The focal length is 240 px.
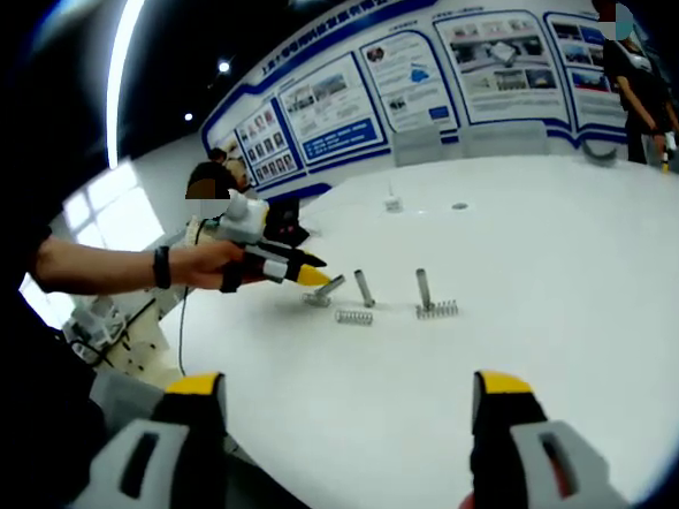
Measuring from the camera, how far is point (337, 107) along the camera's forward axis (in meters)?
2.224

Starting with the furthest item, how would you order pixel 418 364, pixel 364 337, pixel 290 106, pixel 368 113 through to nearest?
1. pixel 290 106
2. pixel 368 113
3. pixel 364 337
4. pixel 418 364

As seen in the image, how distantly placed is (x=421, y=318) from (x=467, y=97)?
82.41 inches

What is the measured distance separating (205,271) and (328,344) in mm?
204

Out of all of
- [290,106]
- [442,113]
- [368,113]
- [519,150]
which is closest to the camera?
[519,150]

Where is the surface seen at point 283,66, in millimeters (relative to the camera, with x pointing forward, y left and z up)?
(2177, 689, 2238)

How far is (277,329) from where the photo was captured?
1.184ft

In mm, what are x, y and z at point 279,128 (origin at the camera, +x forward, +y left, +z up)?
(2777, 797, 1640)

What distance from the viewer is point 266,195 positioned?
3685 millimetres

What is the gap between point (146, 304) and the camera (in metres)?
3.217

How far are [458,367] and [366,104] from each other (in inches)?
96.24

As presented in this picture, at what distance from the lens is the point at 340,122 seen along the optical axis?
2323mm

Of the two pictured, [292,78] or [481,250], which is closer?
[481,250]

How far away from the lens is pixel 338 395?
222 millimetres

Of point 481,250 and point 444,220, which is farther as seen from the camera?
point 444,220

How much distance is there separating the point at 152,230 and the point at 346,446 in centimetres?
455.3

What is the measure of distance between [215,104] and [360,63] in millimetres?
2701

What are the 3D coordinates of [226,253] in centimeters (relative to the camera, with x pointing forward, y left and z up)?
(31.7, 16.1, 0.2)

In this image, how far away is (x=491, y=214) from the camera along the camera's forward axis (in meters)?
0.425

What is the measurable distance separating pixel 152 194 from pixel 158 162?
587 mm

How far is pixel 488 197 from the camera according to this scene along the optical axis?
501 mm

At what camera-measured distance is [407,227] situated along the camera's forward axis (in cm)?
50.9
